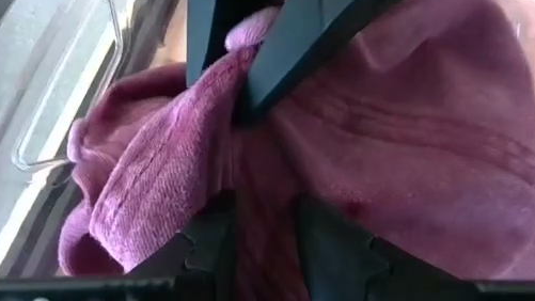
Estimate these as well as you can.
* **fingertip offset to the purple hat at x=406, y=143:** right 4 centimeters, then up 2 centimeters, then forward 1 centimeter
